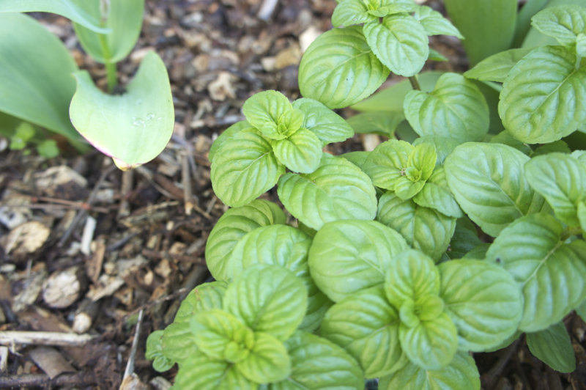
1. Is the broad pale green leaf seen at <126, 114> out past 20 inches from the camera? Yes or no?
No.
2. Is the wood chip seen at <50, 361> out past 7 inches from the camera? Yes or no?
Yes.
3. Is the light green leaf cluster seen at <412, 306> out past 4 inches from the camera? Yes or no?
Yes.
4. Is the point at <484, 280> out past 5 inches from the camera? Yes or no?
Yes.
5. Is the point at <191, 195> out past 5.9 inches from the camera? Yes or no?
Yes.
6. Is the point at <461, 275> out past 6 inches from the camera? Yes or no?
Yes.
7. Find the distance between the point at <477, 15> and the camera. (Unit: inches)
13.2
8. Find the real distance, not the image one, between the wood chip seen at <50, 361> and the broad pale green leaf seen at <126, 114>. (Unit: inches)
5.0
